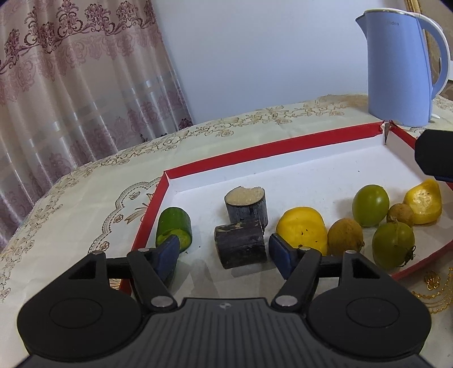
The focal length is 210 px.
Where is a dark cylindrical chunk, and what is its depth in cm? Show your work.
Location: (239, 242)
Endpoints: (217, 248), (263, 239)
Apparent size = √((263 - 217)² + (248 - 239)²) = 47 px
True size ≈ 3.3 cm
Depth = focal length × true size / apparent size = 210 × 3.3 / 47 = 14.7 cm
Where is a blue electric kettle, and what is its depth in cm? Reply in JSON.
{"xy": [390, 101], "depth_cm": 28.2}
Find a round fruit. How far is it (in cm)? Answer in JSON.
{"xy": [370, 203], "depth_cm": 14.2}
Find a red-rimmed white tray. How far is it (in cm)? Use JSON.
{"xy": [320, 171], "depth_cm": 23.3}
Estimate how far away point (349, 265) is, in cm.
7.6
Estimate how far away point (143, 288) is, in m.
0.067
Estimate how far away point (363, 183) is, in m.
0.195
